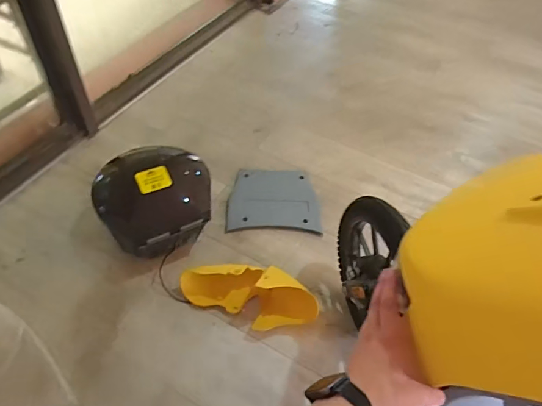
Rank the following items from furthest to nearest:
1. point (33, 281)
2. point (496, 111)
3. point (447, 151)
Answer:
point (496, 111)
point (447, 151)
point (33, 281)

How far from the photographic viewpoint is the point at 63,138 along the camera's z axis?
1.434m

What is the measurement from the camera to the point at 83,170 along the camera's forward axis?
4.458 feet

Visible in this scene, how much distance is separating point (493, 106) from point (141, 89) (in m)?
1.436

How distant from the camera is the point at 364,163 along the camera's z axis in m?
1.521

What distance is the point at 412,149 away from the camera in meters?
1.553

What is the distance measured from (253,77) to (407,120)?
0.723 meters

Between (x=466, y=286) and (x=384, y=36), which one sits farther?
(x=384, y=36)

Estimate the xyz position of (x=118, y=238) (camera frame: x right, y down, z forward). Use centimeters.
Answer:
(-41.4, 9.7, 113.0)

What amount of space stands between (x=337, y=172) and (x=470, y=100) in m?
0.747

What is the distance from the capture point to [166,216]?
1.114 meters

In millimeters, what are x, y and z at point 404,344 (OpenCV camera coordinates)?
(152, 161, 477)

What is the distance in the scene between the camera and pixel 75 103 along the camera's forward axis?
4.370 feet

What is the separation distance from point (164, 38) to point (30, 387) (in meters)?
1.275

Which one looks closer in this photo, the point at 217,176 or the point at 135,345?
the point at 135,345

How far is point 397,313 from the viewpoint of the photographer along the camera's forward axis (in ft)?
1.607

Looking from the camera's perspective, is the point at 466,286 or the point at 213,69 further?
the point at 213,69

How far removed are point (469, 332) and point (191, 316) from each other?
2.500ft

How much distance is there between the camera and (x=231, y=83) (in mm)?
1844

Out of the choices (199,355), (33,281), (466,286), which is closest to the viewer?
(466,286)

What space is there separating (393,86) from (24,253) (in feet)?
4.808

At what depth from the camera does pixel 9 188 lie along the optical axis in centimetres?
129.8

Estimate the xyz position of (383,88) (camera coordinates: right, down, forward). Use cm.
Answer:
(46.4, -47.7, 173.3)
